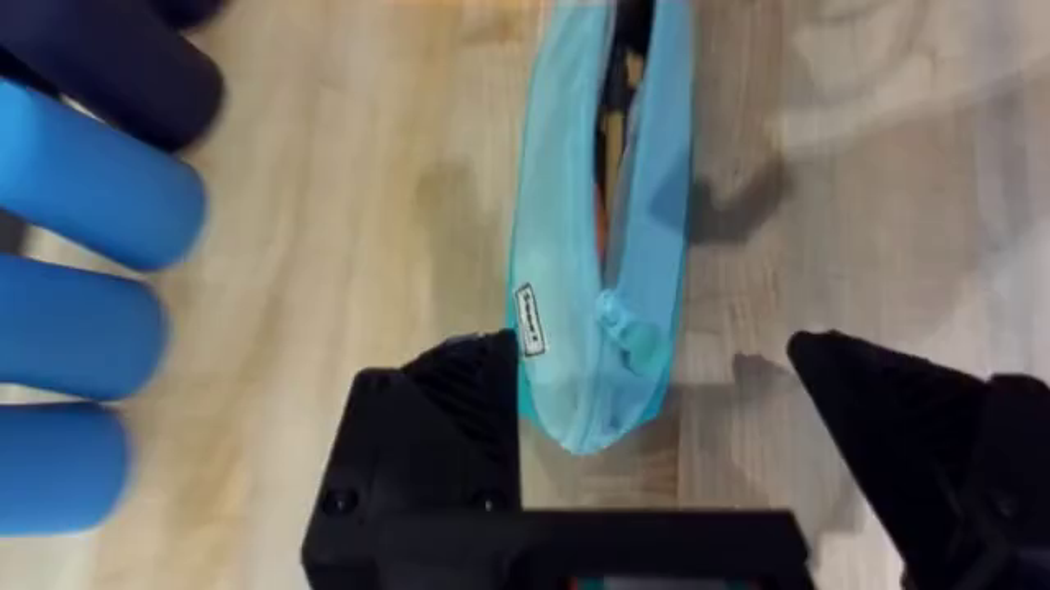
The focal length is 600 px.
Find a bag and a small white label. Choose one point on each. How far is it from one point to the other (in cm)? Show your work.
Bag: at (599, 246), depth ≈ 22.4 cm
Small white label: at (530, 320), depth ≈ 26.4 cm
Gap across the image ≈ 3.8 cm
Depth gap = 26.4 - 22.4 = 4.0 cm
Distance = √(gap across the image² + depth gap²) = √(3.8² + 4.0²) = 5.5 cm
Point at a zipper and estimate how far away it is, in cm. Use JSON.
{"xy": [611, 307], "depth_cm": 21.1}
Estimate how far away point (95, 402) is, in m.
0.34
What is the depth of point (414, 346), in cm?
32.5
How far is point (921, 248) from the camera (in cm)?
29.2
